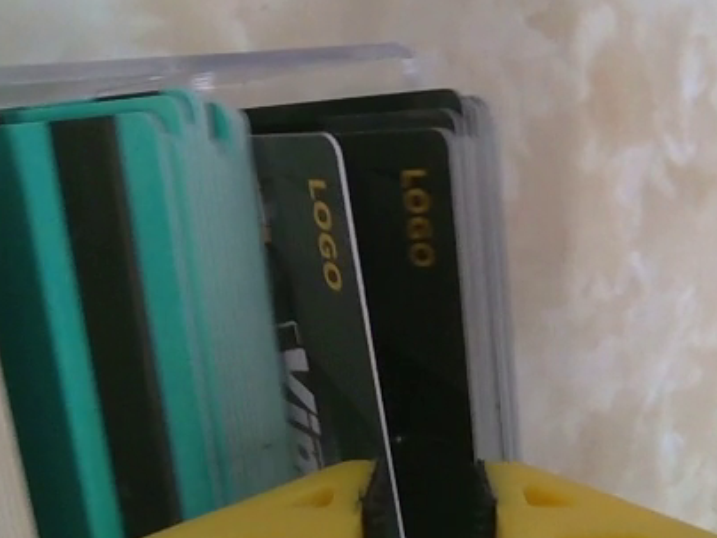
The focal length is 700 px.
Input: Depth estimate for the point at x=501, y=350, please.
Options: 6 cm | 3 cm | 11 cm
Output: 11 cm
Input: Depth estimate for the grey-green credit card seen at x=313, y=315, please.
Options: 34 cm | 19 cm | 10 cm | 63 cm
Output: 10 cm
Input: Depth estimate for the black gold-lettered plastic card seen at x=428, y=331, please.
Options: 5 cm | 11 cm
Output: 11 cm
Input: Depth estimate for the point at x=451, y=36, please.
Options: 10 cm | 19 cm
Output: 19 cm
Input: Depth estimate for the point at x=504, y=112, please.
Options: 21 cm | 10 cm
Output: 21 cm
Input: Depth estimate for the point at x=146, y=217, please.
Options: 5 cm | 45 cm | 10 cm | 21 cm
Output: 10 cm
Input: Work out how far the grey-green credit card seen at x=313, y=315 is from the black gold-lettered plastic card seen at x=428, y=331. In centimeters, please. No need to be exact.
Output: 2 cm
